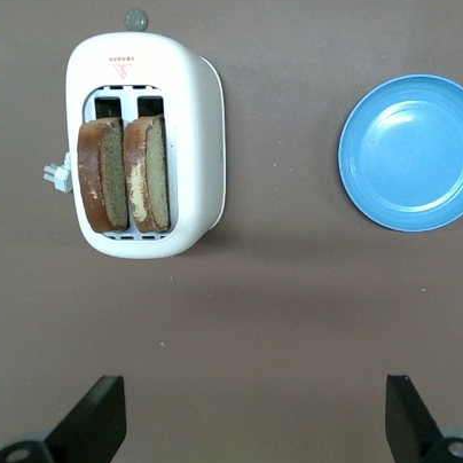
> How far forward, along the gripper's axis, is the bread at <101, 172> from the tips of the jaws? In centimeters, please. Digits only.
22.5
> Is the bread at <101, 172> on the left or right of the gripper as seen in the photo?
left
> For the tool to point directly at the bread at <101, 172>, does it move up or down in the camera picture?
up
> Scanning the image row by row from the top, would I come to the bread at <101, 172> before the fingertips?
yes
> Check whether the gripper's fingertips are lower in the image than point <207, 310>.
yes
